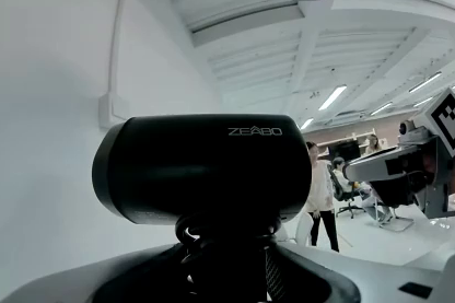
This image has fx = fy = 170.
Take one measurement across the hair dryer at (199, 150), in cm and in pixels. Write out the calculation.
True size ~ 6.3 cm
Edges: (198, 114), (201, 210)
Size in pixels = sqrt((201 - 198)**2 + (210 - 114)**2) = 96 px
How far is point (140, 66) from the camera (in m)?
0.552
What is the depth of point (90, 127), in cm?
33.2
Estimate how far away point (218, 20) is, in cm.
122.8
